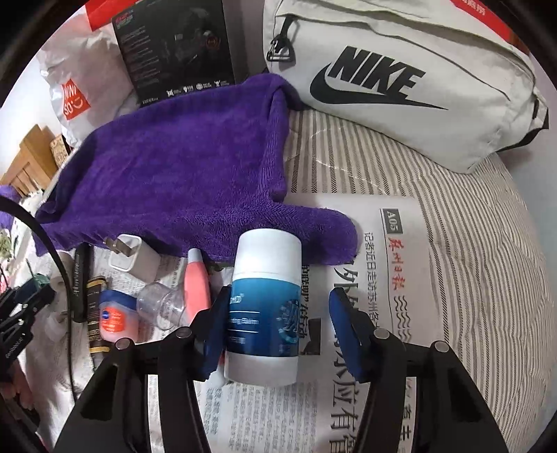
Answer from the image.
**After turning the printed photo 360 degrees, which side of the bottle at (264,299) is the white charger on, right or left?**
left

**To correct an aim that landed on the bottle at (264,299) when the white charger was the target, which way in the image should it move, left or right?**
left

